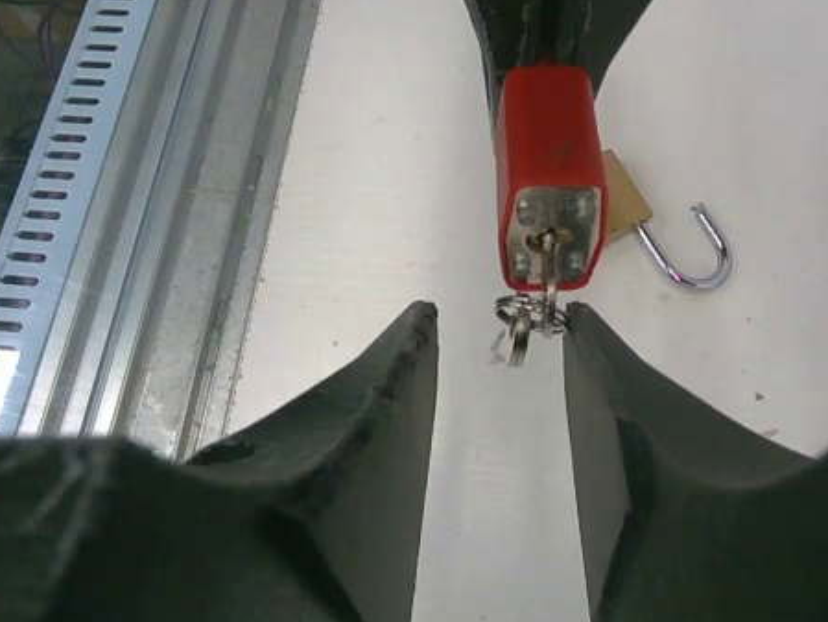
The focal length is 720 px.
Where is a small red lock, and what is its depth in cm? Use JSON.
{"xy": [552, 187], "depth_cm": 12.0}
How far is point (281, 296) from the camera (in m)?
0.331
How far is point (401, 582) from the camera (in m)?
0.096
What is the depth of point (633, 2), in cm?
13.0
